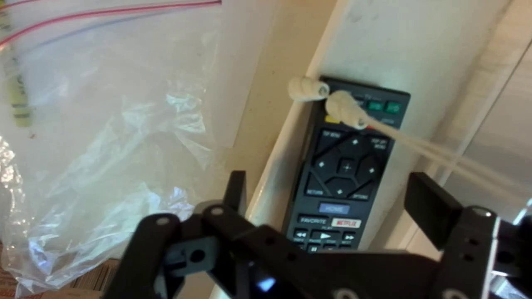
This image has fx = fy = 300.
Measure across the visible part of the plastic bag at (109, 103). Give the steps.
True span ≈ 14.3 cm
Opposite edges: (109, 17), (109, 257)
Apparent span = 257 - 17 = 240 px
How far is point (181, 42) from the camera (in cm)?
19.7
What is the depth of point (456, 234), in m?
0.09
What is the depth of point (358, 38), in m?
0.15
